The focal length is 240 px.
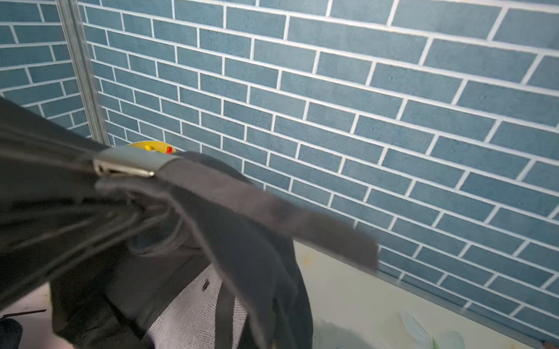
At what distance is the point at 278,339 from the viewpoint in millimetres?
74

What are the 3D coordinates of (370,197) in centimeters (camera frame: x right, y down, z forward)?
(18.2, 4.3, 51.4)

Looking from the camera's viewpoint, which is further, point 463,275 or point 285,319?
point 463,275

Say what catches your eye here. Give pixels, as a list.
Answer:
- grey strap (265, 215)

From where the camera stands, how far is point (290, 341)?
75 mm

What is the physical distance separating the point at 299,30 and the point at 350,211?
1.151 ft

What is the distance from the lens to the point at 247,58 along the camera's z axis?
47.2 centimetres

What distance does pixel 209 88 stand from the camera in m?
0.53

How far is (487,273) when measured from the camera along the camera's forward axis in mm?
486

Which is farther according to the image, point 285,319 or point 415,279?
point 415,279

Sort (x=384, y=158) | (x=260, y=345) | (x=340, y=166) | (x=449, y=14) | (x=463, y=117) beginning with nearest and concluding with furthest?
(x=260, y=345) < (x=449, y=14) < (x=463, y=117) < (x=384, y=158) < (x=340, y=166)

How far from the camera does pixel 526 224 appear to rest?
428mm

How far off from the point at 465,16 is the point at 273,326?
449 mm

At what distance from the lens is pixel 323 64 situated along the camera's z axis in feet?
1.42

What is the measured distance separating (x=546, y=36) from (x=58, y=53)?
934 millimetres

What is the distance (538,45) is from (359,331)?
0.47m

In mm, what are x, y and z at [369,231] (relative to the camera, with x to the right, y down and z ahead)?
(191, 114, 547)

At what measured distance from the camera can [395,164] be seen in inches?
18.36
